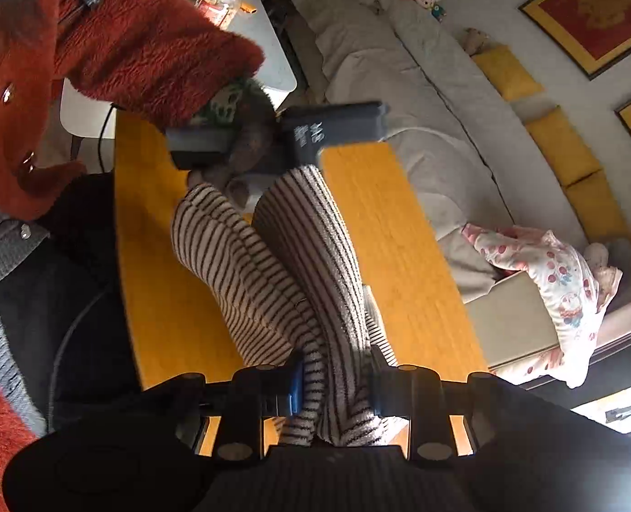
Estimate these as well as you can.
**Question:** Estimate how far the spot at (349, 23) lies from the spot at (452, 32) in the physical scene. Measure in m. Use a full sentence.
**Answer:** Between the spot at (452, 32) and the spot at (349, 23), the distance is 0.83 meters.

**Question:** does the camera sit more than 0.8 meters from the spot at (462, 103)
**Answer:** Yes

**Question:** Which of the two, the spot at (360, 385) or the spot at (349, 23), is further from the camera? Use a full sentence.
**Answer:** Measured from the camera, the farther of the spot at (360, 385) and the spot at (349, 23) is the spot at (349, 23).

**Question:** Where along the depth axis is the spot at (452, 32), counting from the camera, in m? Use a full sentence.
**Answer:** The spot at (452, 32) has a depth from the camera of 1.74 meters.

